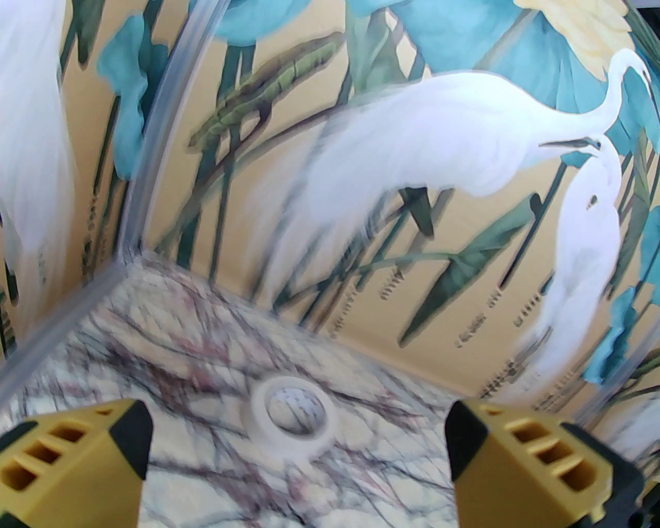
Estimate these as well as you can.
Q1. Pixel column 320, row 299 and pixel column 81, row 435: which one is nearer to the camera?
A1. pixel column 81, row 435

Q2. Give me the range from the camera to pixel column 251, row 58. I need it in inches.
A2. 16.3

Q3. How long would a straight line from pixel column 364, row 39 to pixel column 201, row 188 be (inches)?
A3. 13.3

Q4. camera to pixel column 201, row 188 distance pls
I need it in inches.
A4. 20.2

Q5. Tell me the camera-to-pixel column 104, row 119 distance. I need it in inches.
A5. 12.8

